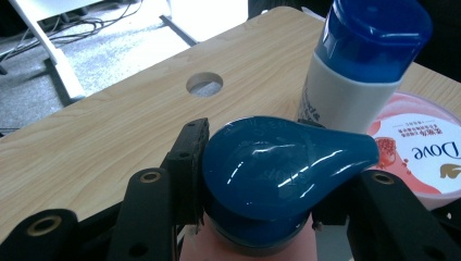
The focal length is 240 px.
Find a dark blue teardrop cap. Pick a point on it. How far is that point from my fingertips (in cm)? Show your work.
Where the fingertips would meet: at (250, 146), depth ≈ 11.4 cm
Dark blue teardrop cap: at (283, 168), depth ≈ 6.9 cm
Forward = object depth - fingertip depth = 6.9 - 11.4 = -4.5 cm
Right of the fingertips ≈ 0.6 cm
Down from the fingertips ≈ 0.3 cm
Straight-line distance = √(forward² + right² + down²) = √((-4.5)² + 0.6² + 0.3²) = 4.5 cm
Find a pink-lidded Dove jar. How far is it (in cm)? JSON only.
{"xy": [422, 151], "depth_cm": 16.1}
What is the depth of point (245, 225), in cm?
7.6
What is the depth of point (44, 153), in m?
0.258
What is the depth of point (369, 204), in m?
0.063
